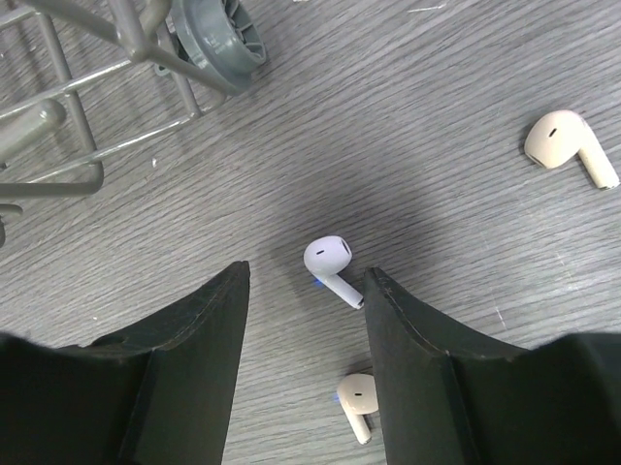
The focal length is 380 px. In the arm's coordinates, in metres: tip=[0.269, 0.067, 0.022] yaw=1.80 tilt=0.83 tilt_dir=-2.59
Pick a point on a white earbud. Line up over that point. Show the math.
White earbud: at (328, 254)
Spot straight below the gripper: (313, 272)
Offset right in the picture ≈ 0.010 m
Offset up in the picture ≈ 0.011 m
Picture right, in the arm's axes = (cos(yaw), sin(yaw)) = (cos(1.80), sin(1.80)) = (-0.227, 0.974)
Picture up, in the arm's axes = (-sin(yaw), cos(yaw)) = (-0.974, -0.227)
Move = offset right · picture right + offset up · picture up = 0.010 · (-0.227, 0.974) + 0.011 · (-0.974, -0.227) = (-0.013, 0.007) m
Target = tip + move = (0.269, 0.067) + (-0.013, 0.007) = (0.256, 0.074) m
Length of the move = √((-0.013)² + 0.007²) = 0.015 m
Already lined up (within 0.02 m)? 0.015 < 0.02, so yes
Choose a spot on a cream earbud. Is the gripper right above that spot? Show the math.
Cream earbud: at (356, 392)
Spot straight below the gripper: (313, 272)
Offset right in the picture ≈ 0.022 m
Offset up in the picture ≈ -0.043 m
Picture right, in the arm's axes = (cos(yaw), sin(yaw)) = (cos(1.80), sin(1.80)) = (-0.227, 0.974)
Picture up, in the arm's axes = (-sin(yaw), cos(yaw)) = (-0.974, -0.227)
Move = offset right · picture right + offset up · picture up = 0.022 · (-0.227, 0.974) + (-0.043) · (-0.974, -0.227) = (0.037, 0.031) m
Target = tip + move = (0.269, 0.067) + (0.037, 0.031) = (0.306, 0.098) m
Length of the move = √(0.037² + 0.031²) = 0.048 m
Lined up (within 0.02 m)? 0.048 ≥ 0.02, so no
